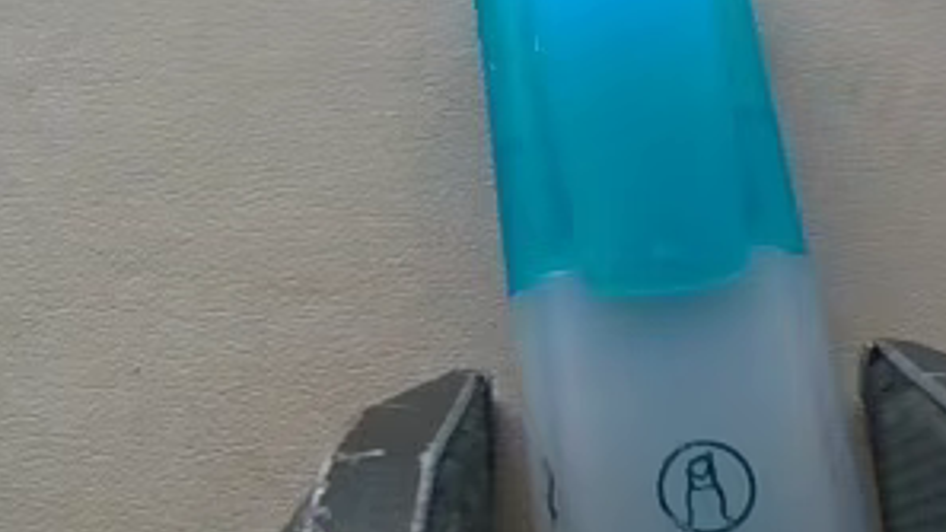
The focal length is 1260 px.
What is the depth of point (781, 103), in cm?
12.4
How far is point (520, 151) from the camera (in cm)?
10.2
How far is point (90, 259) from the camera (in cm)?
11.3
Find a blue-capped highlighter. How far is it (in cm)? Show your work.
Location: (651, 215)
Edges: (539, 516), (854, 473)
Span in pixels = √((854 − 539)² + (516 − 473)²) = 318 px
Actual span ≈ 2.3 cm
Depth = focal length × actual span ÷ span in pixels = 1260 × 2.3 ÷ 318 = 9.1 cm
